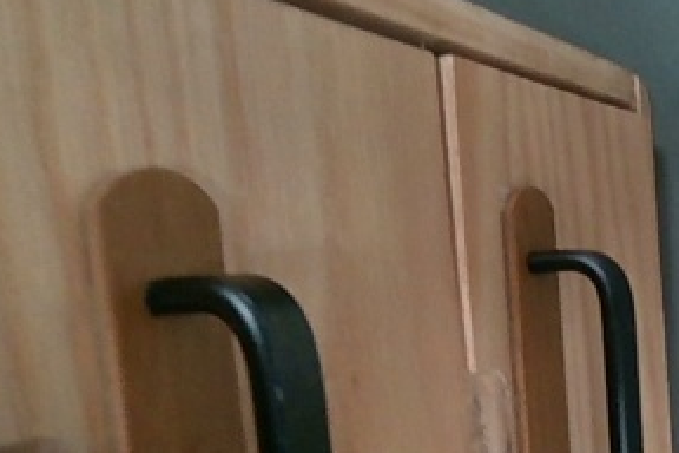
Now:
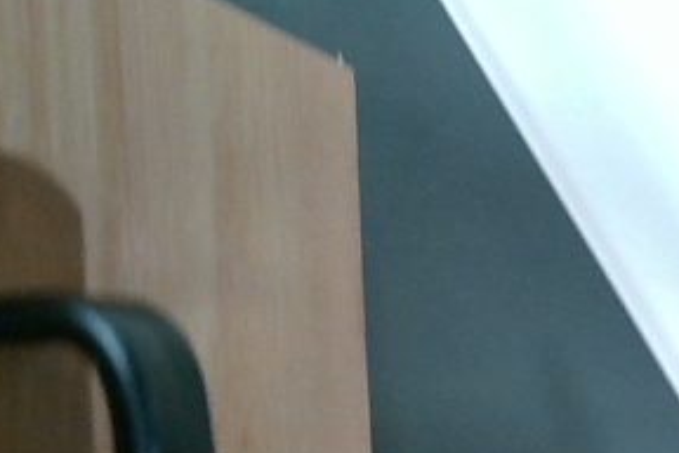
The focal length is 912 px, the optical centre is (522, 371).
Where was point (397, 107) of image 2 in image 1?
out of view
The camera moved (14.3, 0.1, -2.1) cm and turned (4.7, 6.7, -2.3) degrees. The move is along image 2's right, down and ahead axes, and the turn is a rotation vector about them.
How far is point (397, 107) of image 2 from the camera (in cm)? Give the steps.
Same point in image 1: out of view, so can't triangulate
Depth ≈ 40.0 cm
